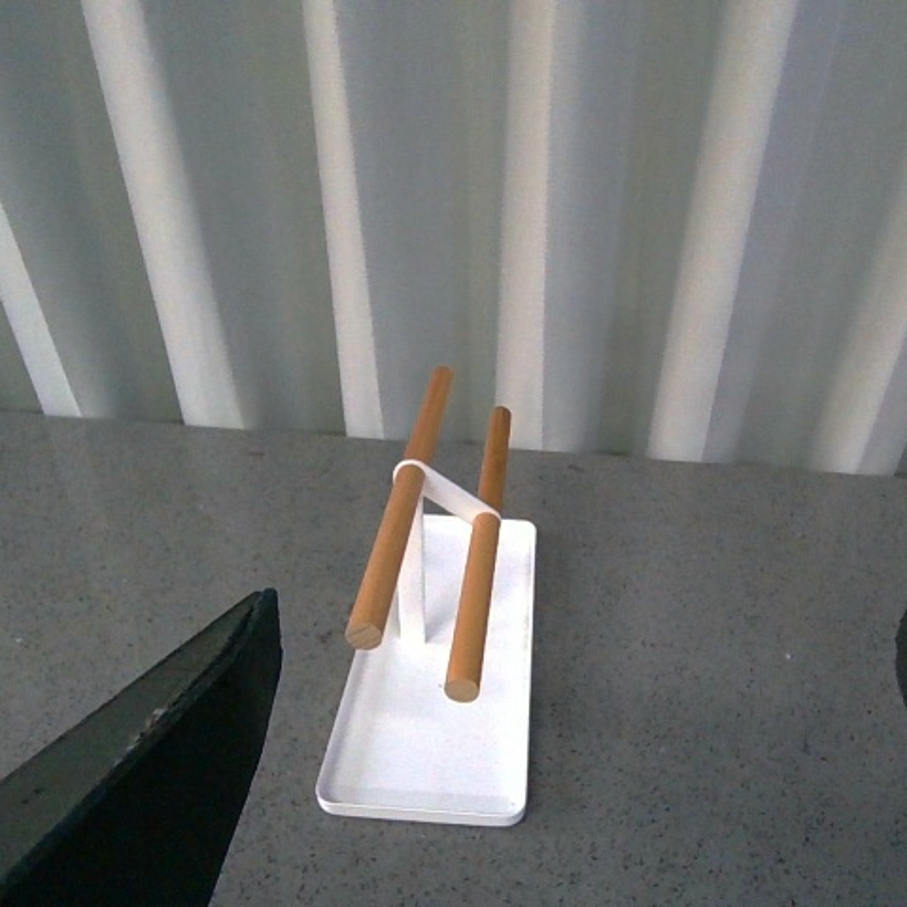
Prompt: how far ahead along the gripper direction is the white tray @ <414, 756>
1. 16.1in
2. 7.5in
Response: 2

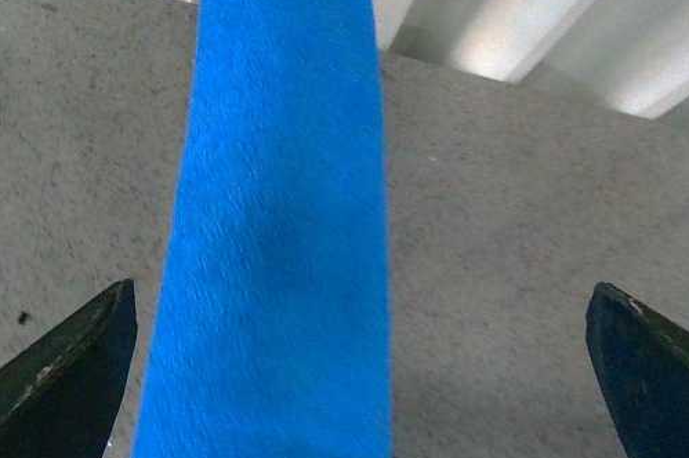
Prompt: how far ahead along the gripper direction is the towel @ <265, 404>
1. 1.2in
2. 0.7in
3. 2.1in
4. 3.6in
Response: 3

